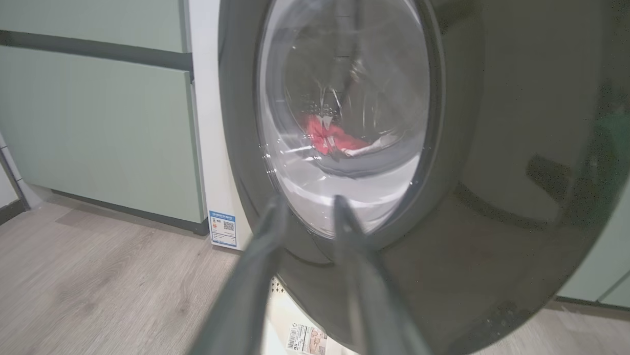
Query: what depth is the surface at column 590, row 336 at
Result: ~63.3 centimeters
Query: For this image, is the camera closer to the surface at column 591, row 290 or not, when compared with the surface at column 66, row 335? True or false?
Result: False
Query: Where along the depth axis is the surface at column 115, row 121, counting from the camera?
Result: ~56.2 centimeters
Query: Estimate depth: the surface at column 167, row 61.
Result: ~48.5 centimeters
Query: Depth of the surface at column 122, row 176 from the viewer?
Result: ~63.8 centimeters
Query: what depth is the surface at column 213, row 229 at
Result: ~67.3 centimeters
